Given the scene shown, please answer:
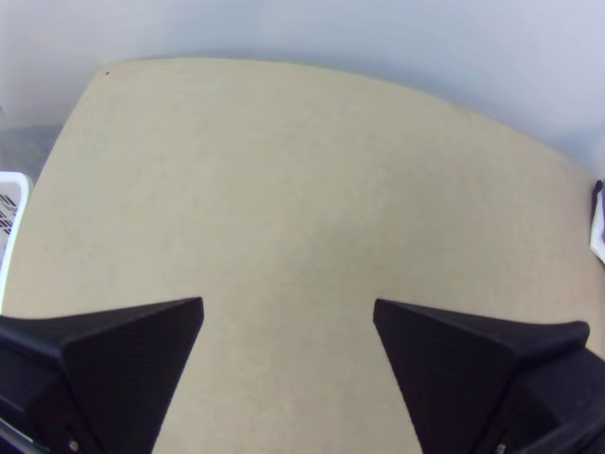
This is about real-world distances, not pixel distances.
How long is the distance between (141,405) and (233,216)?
228 mm

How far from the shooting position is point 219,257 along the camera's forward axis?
0.854 feet

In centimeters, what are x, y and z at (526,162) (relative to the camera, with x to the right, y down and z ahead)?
(39.7, -11.4, 39.0)

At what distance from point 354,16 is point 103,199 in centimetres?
39.0

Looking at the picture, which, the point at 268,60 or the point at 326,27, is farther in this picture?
the point at 268,60

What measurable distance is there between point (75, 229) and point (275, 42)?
360 millimetres

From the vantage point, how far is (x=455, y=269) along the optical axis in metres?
0.291

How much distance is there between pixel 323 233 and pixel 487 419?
243 millimetres

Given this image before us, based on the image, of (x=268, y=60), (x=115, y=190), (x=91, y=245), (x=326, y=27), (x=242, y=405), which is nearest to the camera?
(x=242, y=405)

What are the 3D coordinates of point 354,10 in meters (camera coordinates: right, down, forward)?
(0.074, -0.291, 0.306)

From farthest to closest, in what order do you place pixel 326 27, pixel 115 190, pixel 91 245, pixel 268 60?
pixel 268 60, pixel 326 27, pixel 115 190, pixel 91 245

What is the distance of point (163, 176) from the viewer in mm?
282

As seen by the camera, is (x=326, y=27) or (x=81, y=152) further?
(x=326, y=27)

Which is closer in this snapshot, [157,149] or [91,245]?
[91,245]

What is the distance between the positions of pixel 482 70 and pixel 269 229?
1.432 feet

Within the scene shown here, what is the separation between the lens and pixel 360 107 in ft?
1.178

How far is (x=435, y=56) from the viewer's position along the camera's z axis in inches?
14.17

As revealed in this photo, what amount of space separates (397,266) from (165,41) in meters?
0.438

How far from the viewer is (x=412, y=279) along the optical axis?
0.279 meters

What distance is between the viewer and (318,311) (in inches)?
10.04

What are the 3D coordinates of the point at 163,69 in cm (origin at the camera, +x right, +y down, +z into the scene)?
(-20.1, -23.5, 34.6)

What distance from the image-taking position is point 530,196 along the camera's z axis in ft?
1.183

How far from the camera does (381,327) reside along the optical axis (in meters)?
0.104
